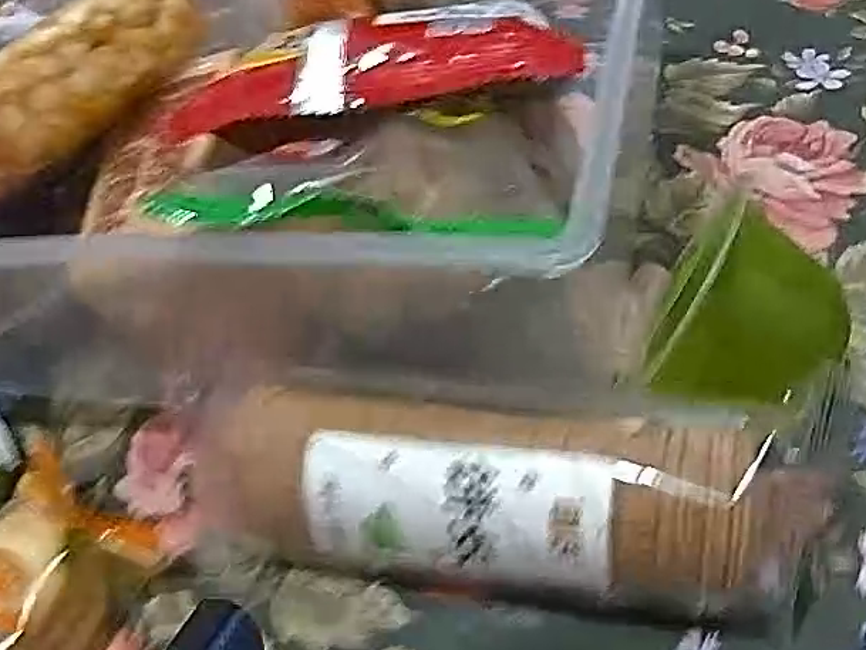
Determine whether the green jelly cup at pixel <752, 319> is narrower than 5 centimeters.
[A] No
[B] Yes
B
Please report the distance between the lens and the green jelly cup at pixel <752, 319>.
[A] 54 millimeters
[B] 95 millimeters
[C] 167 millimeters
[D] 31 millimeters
C
